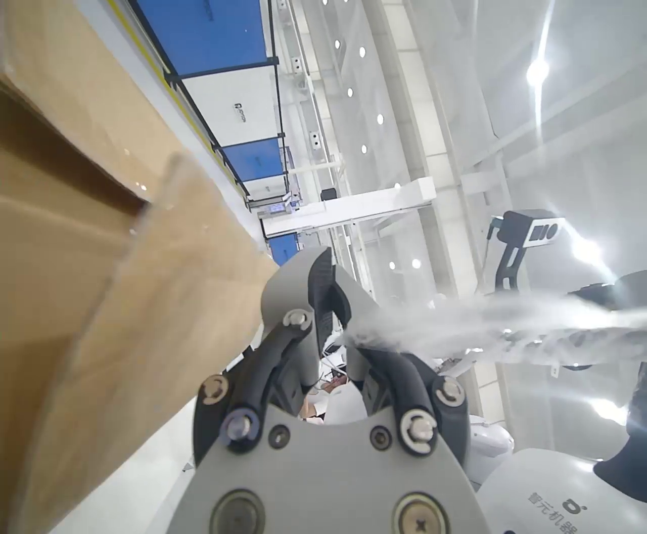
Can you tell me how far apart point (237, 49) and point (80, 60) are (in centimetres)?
297.7

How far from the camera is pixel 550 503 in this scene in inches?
9.64

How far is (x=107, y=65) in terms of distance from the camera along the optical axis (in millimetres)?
131

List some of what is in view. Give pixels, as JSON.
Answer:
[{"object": "clear tape strip", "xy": [480, 324]}]

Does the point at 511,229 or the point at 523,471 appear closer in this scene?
the point at 511,229

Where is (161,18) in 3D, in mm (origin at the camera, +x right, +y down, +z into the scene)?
(-1354, -1977, 1730)

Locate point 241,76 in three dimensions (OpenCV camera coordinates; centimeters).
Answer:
(-97.4, -206.1, 252.7)

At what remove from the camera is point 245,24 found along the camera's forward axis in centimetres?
198.4

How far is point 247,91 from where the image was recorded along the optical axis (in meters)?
2.751

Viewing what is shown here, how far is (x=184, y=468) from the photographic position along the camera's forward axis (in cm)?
37.6

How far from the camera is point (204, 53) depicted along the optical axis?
2.154 m

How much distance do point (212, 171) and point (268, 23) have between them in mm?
2030

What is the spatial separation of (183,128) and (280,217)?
452.0 centimetres

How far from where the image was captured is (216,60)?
2.263 metres

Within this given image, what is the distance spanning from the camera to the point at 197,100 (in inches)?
105.81

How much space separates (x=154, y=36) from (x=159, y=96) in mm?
461

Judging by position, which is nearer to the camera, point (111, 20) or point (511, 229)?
point (511, 229)
